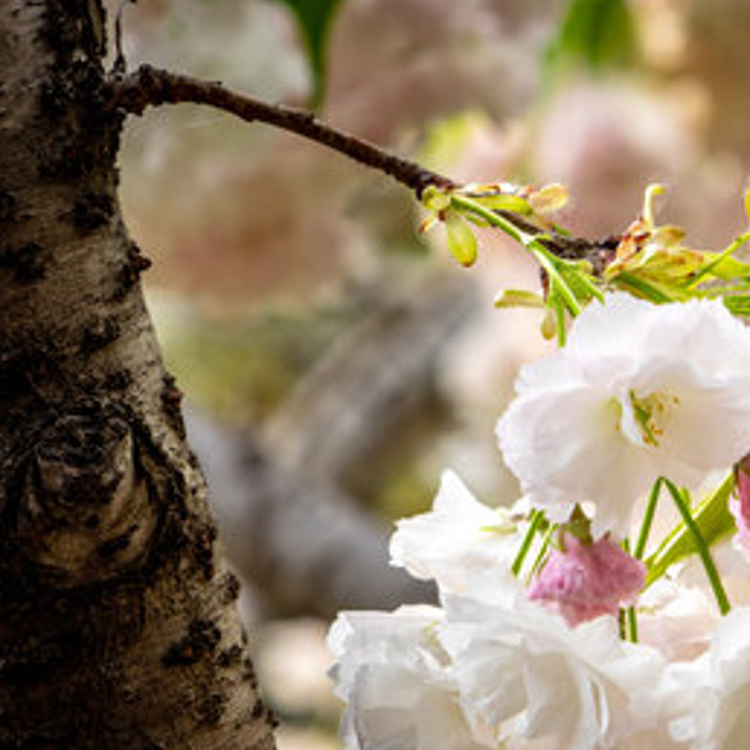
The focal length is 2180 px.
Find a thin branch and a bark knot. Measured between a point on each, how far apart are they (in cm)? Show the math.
Thin branch: at (324, 135), depth ~ 39.1 cm
Bark knot: at (85, 501), depth ~ 37.5 cm
Difference in the image plane ~ 7.6 cm
Depth difference = 39.1 - 37.5 = 1.6 cm
Distance = sqrt(difference in the image plane**2 + depth difference**2) = sqrt(7.6**2 + 1.6**2) = 7.8 cm
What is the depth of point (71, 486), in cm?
37.5
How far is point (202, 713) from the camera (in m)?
0.410
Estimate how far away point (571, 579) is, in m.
0.375
